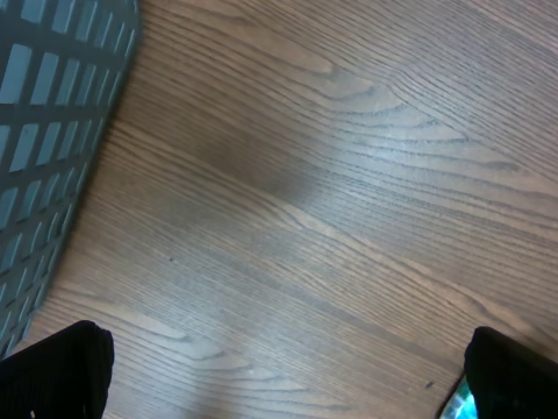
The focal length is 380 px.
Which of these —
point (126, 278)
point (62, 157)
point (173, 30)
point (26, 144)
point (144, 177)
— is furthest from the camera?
point (126, 278)

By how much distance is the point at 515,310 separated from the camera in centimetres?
35.7

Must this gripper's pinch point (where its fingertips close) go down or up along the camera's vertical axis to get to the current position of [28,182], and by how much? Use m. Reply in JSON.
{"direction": "up", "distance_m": 0.049}

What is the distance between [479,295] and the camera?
35.4cm

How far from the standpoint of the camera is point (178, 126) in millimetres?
326

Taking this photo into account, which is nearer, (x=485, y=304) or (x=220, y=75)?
(x=220, y=75)

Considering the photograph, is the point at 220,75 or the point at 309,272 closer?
the point at 220,75

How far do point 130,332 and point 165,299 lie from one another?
51 mm

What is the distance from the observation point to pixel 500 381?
80 mm

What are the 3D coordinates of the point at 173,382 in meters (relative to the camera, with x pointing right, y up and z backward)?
(-0.107, -0.175, -0.382)

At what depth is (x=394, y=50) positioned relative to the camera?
12.18 inches

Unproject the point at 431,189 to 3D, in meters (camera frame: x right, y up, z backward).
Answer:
(0.136, 0.018, -0.334)

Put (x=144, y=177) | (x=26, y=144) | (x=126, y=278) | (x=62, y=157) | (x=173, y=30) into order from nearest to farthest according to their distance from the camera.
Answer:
(x=26, y=144), (x=62, y=157), (x=173, y=30), (x=144, y=177), (x=126, y=278)

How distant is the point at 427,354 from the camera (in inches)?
14.54

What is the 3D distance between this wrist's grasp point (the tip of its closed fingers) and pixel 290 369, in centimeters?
30.8

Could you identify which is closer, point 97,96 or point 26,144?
point 26,144

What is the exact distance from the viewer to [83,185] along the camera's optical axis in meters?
0.309

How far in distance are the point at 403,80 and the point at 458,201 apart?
11.8 centimetres

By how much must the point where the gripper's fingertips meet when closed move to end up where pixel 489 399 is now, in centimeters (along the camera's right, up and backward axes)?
(4.7, -1.0, 1.1)

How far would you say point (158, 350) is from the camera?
14.76 inches

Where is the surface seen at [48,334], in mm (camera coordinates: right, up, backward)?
(-228, -123, -373)

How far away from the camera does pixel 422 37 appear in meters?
0.307

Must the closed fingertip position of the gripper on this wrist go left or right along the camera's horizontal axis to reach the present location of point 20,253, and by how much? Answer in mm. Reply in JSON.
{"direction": "left", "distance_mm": 167}

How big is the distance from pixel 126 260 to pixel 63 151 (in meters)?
0.140

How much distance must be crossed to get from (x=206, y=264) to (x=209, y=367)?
0.109 m

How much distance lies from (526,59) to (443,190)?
0.125m
